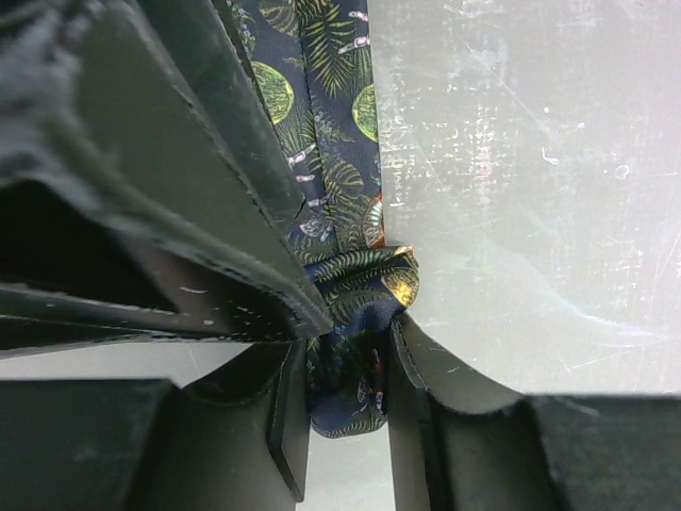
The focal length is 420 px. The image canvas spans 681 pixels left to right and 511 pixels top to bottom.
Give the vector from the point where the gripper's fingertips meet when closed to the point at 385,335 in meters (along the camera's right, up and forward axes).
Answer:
(0.012, -0.007, -0.015)

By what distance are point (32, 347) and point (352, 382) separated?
0.089 meters

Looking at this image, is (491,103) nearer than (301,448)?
No

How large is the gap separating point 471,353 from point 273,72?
0.413ft

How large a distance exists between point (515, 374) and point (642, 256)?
2.61 inches

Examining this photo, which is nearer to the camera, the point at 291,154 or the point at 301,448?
the point at 301,448

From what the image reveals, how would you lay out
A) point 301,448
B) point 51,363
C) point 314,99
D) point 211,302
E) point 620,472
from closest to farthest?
point 620,472 < point 211,302 < point 301,448 < point 314,99 < point 51,363

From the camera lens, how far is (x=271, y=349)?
3.85 inches

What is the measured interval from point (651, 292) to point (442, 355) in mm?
121

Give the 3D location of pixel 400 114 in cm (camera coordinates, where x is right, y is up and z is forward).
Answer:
(1.8, 4.6, 13.5)

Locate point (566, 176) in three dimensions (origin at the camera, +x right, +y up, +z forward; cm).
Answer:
(7.7, 2.8, 14.5)

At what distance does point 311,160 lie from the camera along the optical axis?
0.430 feet

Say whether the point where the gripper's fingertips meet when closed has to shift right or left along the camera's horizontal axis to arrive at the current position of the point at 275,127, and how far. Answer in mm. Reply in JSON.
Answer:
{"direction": "left", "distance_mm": 23}

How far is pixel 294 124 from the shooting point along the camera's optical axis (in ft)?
0.419

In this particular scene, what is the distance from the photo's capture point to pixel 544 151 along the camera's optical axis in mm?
141

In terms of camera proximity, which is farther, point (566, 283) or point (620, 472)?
point (566, 283)

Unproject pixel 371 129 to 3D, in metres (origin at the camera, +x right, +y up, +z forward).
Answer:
(0.008, 0.039, 0.129)

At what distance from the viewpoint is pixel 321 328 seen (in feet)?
0.303

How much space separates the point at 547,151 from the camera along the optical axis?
141 mm

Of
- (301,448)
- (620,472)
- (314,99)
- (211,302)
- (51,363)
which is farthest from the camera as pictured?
(51,363)

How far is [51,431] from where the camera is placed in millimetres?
32

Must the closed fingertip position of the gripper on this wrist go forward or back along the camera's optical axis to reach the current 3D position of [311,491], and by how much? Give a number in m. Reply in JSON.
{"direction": "forward", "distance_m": 0.037}

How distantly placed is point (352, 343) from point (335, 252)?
1.21 inches

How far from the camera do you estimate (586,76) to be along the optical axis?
0.440 ft

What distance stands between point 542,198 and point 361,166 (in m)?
0.067

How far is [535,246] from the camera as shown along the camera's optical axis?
0.501 ft

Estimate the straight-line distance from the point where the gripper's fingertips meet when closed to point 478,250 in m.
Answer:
0.052
